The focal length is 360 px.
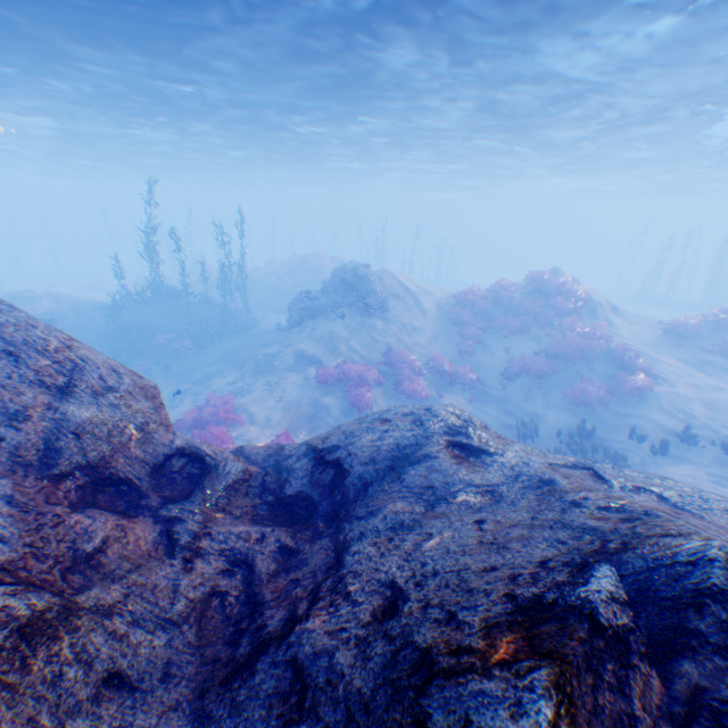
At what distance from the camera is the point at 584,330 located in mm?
16484

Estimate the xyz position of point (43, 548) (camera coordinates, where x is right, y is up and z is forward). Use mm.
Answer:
(-2763, -1595, 3141)

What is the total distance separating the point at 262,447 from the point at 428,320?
13543 millimetres

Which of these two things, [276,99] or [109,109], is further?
[109,109]

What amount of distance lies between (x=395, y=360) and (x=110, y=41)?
1612 cm

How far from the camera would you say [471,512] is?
4.34 meters

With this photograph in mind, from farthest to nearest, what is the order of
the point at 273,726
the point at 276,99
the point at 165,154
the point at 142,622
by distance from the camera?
the point at 165,154
the point at 276,99
the point at 142,622
the point at 273,726

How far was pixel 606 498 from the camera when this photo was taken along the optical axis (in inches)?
163

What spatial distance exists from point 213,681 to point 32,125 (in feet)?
118

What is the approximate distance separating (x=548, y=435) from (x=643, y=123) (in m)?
20.6

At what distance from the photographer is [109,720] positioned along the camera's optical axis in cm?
250

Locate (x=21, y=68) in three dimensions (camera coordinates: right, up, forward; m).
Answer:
(-15.07, 12.98, 16.00)

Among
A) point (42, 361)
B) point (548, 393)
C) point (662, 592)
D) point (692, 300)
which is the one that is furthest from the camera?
point (692, 300)

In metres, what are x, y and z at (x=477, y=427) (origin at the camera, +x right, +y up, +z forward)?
(1.83, -1.02, 5.88)

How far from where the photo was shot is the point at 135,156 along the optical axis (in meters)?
34.4

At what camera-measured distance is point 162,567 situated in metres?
3.61

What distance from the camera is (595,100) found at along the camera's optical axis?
18031 millimetres

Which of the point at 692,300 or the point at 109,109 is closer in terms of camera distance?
the point at 109,109

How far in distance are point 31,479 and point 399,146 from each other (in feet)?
101

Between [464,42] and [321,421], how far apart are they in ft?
47.3

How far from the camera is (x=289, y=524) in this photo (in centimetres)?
452

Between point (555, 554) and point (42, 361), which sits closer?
point (555, 554)

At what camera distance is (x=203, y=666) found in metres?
3.08
